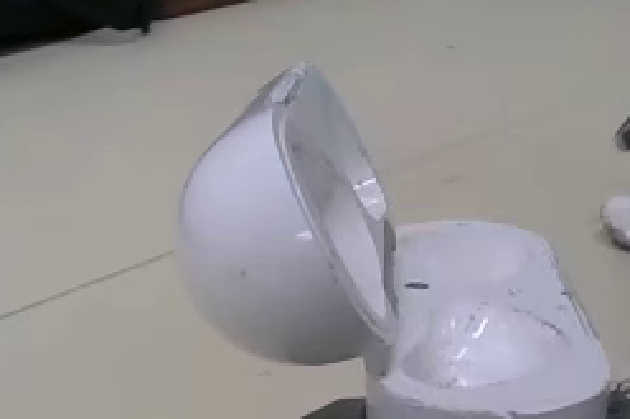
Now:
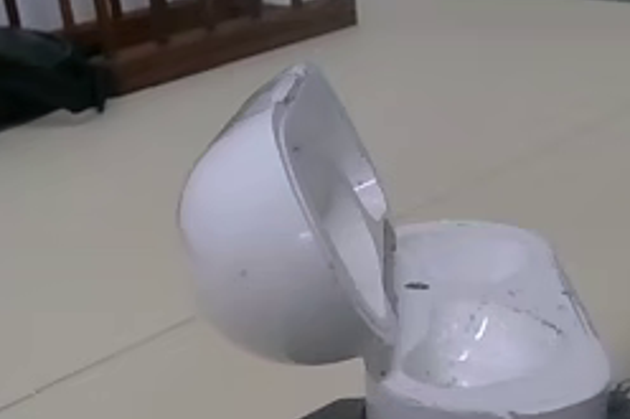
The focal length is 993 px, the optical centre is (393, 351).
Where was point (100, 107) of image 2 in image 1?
[145, 29]
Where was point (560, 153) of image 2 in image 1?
[615, 102]
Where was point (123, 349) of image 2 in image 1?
[167, 261]
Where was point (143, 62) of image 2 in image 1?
out of view
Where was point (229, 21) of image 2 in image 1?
out of view
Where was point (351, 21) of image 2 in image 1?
out of view
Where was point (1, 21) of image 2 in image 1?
out of view
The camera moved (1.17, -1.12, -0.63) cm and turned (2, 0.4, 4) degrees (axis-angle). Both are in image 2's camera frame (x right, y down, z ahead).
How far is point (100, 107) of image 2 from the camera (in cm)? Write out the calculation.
Match in image 1: (145, 29)
Lens distortion: small
Corrected for the turn = (145, 29) rotated by (-2, -0.4, -4) degrees = (120, 84)
Shift in y = 84 - 107 = -23 px
Pixels from centre = 84 - 351 = -267 px
Depth = (focal length × move down - pixels from centre × move ahead) / shift = (993 × (-1.12) - (-267) × (-0.63)) / (-23) = (-1112.16 - 168.21) / (-23) = -1280.37 / (-23) = 55.7 cm
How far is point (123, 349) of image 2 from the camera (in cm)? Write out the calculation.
Match in image 1: (167, 261)
Lens distortion: small
Corrected for the turn = (167, 261) rotated by (-2, -0.4, -4) degrees = (156, 312)
Shift in y = 312 - 349 = -37 px
Pixels from centre = 312 - 351 = -39 px
Depth = (focal length × move down - pixels from centre × move ahead) / shift = (993 × (-1.12) - (-39) × (-0.63)) / (-37) = (-1112.16 - 24.57) / (-37) = -1136.73 / (-37) = 30.7 cm
